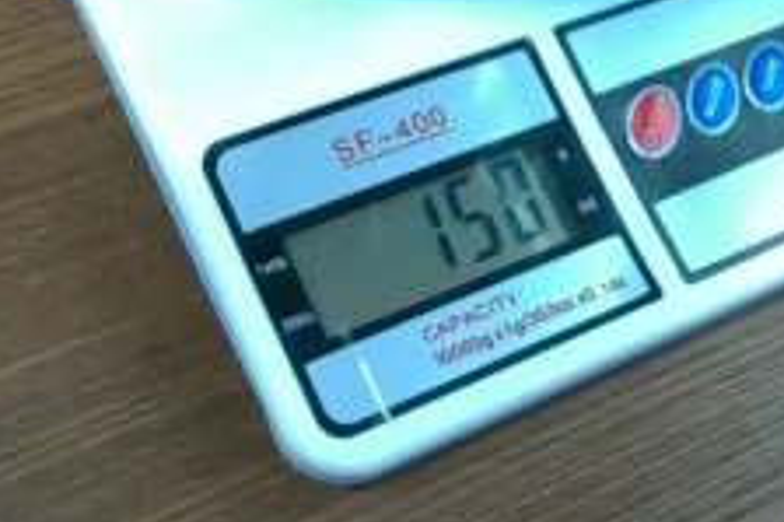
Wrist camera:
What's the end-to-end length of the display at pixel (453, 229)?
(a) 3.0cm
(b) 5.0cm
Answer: b
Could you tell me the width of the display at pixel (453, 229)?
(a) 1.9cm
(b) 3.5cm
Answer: a
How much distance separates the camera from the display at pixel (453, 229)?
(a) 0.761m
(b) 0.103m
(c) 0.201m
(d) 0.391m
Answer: c
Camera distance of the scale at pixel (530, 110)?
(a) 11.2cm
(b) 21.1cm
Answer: b
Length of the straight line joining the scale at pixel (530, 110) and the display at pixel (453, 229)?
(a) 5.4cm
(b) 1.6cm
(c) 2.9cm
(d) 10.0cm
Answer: c
